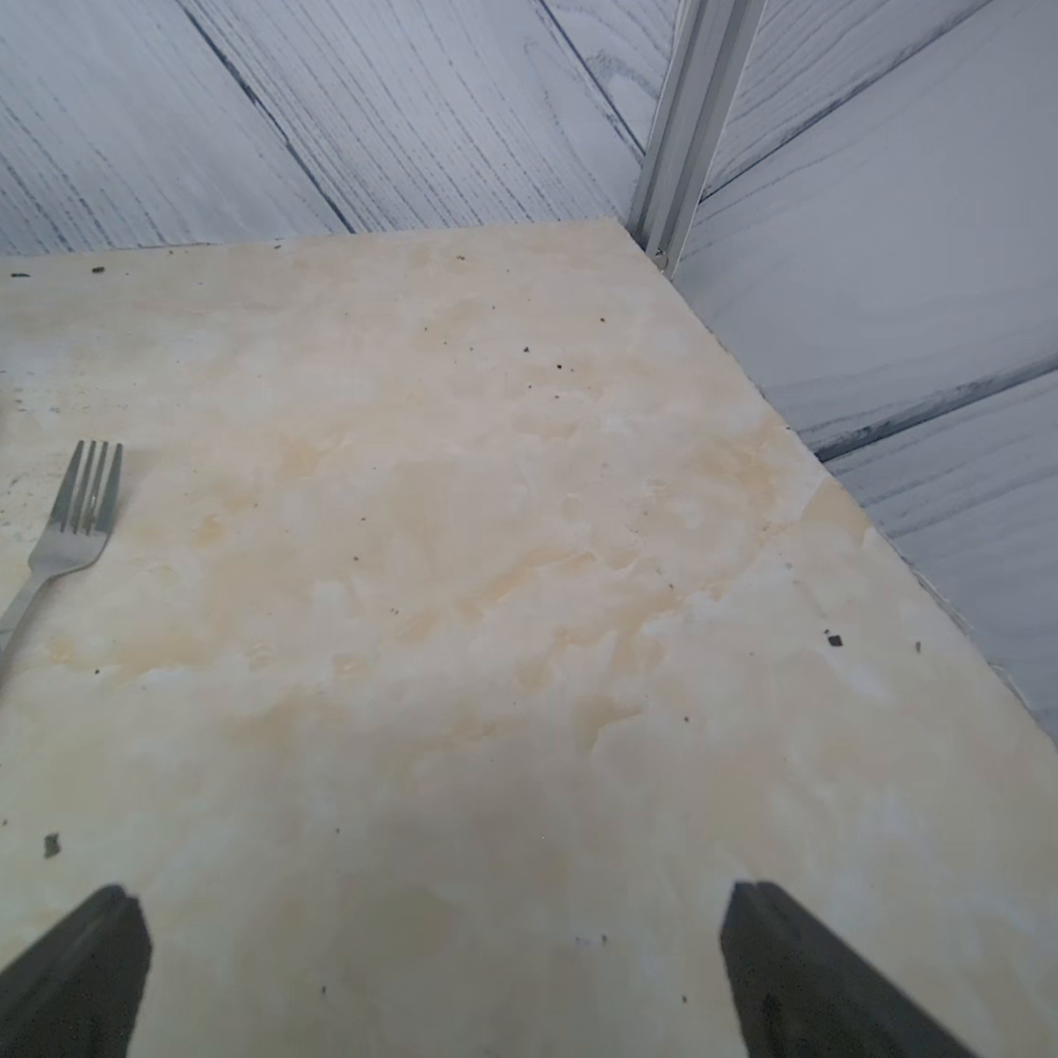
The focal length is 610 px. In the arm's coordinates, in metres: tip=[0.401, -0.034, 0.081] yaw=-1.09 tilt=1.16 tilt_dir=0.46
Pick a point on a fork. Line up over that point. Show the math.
Fork: at (72, 524)
Going straight down, the gripper lands at: (428, 957)
Offset right in the image ≈ -0.128 m
Offset up in the image ≈ 0.118 m
Image right, in the arm's axes = (cos(yaw), sin(yaw)) = (cos(-1.09), sin(-1.09)) = (0.462, -0.887)
Image up, in the arm's axes = (-sin(yaw), cos(yaw)) = (0.887, 0.462)
Move = offset right × image right + offset up × image up = -0.128 × (0.462, -0.887) + 0.118 × (0.887, 0.462) = (0.046, 0.168) m
New position = tip + move = (0.401, -0.034) + (0.046, 0.168) = (0.447, 0.134) m
Length of the move = √(0.046² + 0.168²) = 0.174 m
Lined up before the move (within 0.02 m)? 0.174 ≥ 0.02, so no
